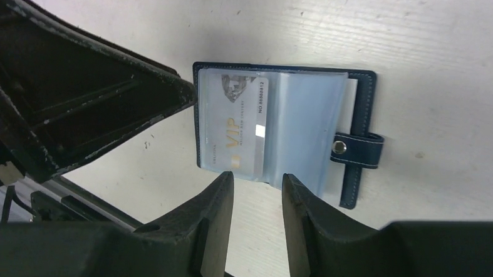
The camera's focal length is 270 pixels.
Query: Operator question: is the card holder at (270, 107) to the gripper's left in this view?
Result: no
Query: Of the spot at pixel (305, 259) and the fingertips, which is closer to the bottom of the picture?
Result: the spot at pixel (305, 259)
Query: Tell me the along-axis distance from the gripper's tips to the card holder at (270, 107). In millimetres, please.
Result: 80
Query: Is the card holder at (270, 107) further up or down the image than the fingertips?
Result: up
